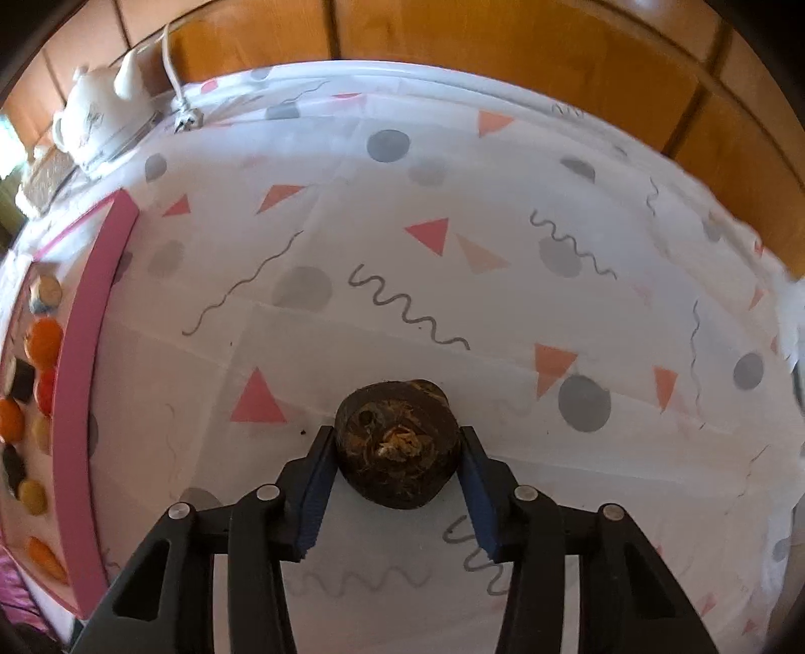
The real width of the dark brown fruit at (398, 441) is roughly four centimetres.
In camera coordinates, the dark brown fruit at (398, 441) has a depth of ten centimetres.
